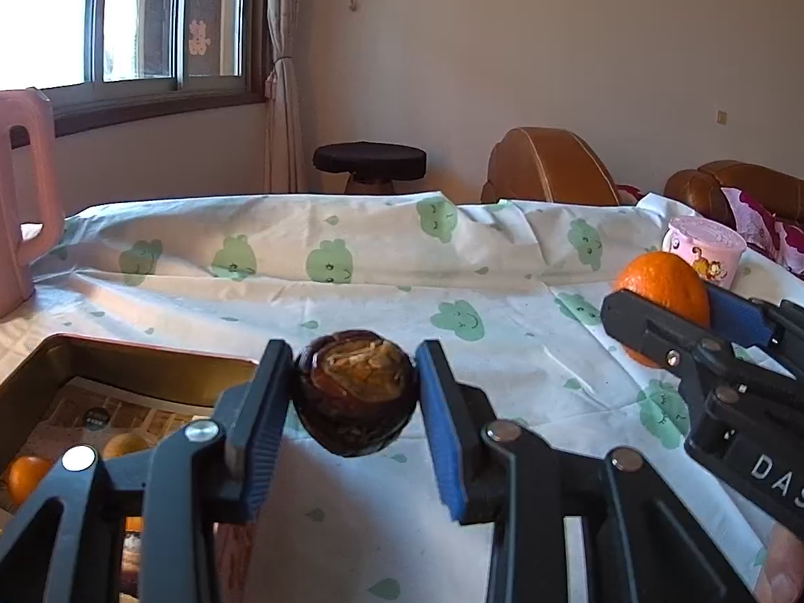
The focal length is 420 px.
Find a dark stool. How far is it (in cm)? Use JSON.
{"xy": [370, 164], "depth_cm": 202.7}
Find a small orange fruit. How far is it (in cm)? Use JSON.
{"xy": [660, 276], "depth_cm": 12.2}
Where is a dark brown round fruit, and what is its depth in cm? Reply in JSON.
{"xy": [355, 384], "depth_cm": 10.3}
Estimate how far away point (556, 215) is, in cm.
44.5
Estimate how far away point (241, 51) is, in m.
2.069
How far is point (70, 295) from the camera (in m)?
0.334
